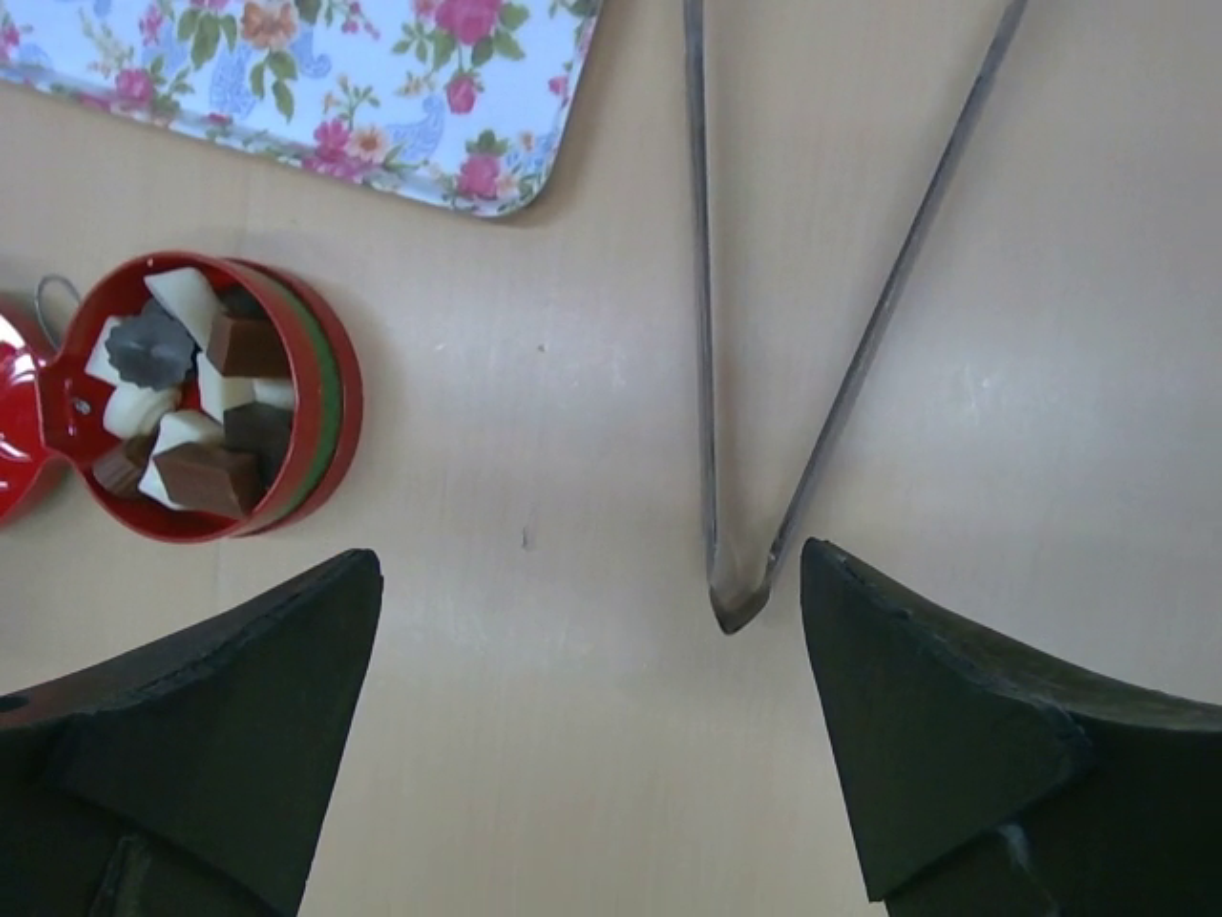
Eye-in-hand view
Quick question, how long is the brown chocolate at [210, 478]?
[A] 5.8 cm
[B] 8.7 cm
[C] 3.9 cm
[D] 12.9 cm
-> C
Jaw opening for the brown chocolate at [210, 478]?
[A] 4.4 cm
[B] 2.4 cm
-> B
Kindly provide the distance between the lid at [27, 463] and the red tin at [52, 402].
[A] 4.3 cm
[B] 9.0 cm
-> A
